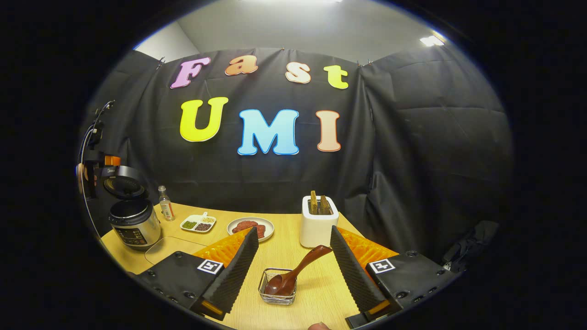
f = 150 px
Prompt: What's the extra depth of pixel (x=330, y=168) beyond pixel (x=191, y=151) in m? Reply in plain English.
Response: Seen from the camera, pixel (x=330, y=168) lies further off than pixel (x=191, y=151) by about 0.222 m.

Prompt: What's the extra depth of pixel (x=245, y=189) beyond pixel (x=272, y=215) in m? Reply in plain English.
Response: Seen from the camera, pixel (x=245, y=189) lies further off than pixel (x=272, y=215) by about 0.133 m.

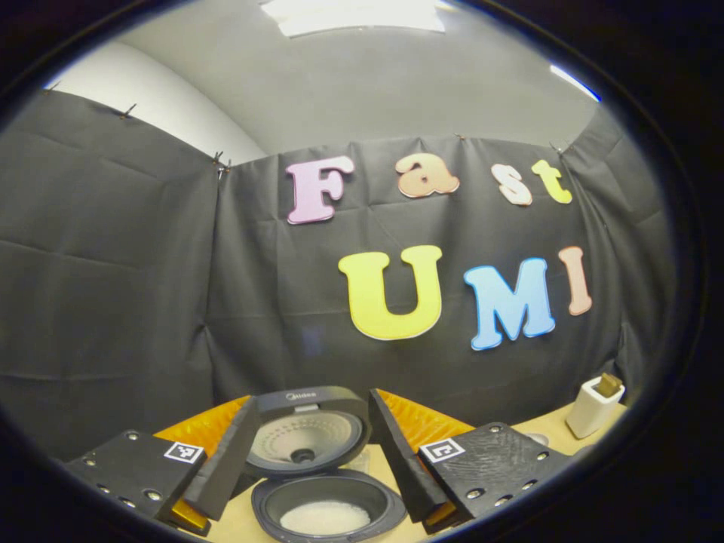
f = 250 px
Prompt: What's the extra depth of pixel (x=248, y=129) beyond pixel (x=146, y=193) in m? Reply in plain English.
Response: Seen from the camera, pixel (x=248, y=129) lies further off than pixel (x=146, y=193) by about 1.535 m.

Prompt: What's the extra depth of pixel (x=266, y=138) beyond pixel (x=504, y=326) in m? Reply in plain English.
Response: Seen from the camera, pixel (x=266, y=138) lies further off than pixel (x=504, y=326) by about 1.631 m.

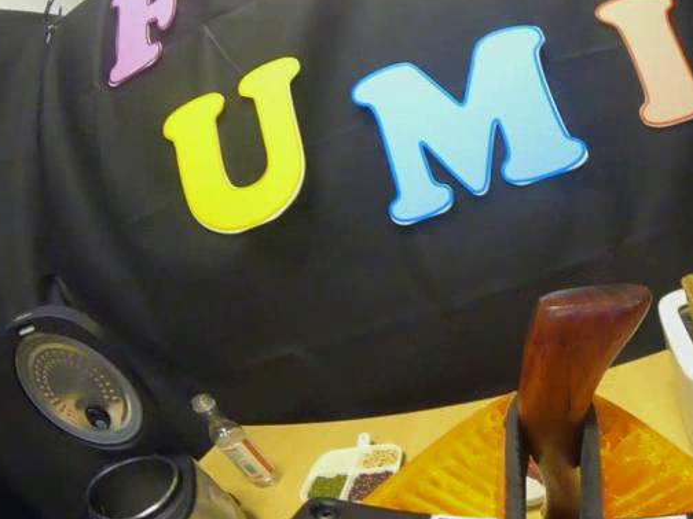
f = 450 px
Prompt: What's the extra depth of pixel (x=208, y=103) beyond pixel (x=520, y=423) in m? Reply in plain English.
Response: Seen from the camera, pixel (x=208, y=103) lies further off than pixel (x=520, y=423) by about 0.733 m.

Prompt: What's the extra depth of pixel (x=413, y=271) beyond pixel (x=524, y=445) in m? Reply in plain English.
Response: Seen from the camera, pixel (x=413, y=271) lies further off than pixel (x=524, y=445) by about 0.683 m.

